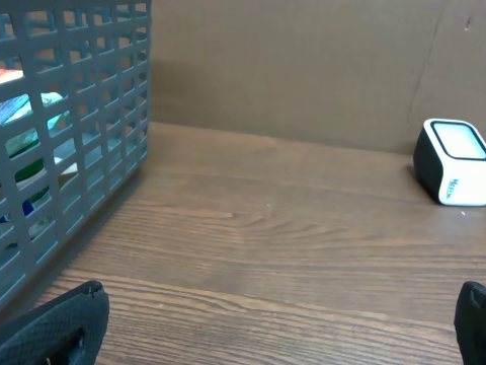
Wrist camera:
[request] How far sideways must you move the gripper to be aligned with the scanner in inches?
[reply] Right by 9.8 inches.
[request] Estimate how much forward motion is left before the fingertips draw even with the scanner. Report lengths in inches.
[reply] 13.6 inches.
